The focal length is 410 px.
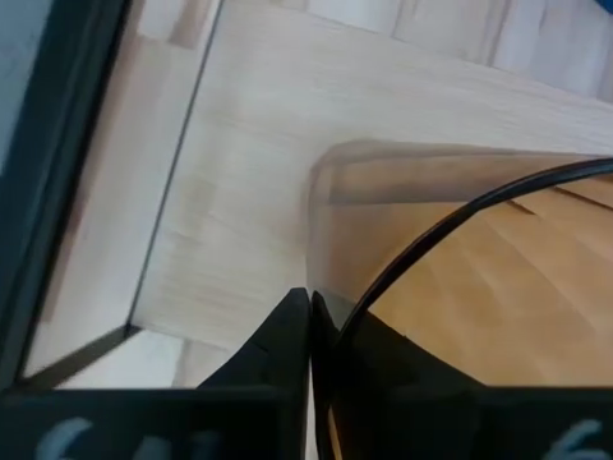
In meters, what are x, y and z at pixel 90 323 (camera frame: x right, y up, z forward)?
(-0.140, -0.061, 0.254)

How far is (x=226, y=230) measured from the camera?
221 mm

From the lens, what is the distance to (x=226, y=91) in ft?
0.727

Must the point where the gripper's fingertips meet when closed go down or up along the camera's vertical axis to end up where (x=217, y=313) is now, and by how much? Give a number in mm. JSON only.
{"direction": "down", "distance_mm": 25}

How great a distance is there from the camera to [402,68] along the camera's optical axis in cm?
23.4

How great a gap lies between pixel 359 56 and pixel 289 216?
0.316 ft

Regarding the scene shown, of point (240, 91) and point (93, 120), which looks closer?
point (240, 91)

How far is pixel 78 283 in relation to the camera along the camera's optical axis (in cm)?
25.3

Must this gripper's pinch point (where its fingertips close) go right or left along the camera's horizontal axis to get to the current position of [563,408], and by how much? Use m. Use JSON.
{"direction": "right", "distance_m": 0.021}

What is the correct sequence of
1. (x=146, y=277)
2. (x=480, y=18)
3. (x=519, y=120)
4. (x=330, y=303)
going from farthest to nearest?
(x=480, y=18), (x=519, y=120), (x=146, y=277), (x=330, y=303)

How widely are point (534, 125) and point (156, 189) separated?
226 mm

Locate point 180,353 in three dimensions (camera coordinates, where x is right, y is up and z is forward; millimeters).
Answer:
(-82, -80, 263)

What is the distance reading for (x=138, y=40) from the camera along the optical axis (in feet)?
0.843

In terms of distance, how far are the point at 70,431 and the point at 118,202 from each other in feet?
0.808

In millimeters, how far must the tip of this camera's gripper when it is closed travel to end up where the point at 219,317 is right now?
124

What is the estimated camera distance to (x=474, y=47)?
11.39 inches

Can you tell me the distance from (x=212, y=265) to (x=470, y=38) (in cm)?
22.9

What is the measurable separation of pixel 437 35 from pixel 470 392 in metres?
0.297

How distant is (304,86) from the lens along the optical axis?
8.93 inches

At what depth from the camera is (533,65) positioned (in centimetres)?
29.4

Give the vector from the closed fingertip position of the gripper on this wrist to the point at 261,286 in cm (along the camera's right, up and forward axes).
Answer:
(-2.6, -1.1, 11.4)

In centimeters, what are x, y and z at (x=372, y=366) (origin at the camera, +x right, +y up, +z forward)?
(1.0, -2.2, 6.7)

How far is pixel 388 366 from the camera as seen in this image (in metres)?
0.066

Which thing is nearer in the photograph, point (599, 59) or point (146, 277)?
point (146, 277)

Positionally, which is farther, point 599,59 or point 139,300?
point 599,59

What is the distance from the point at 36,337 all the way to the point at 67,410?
0.886 ft

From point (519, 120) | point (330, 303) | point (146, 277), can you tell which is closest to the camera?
point (330, 303)
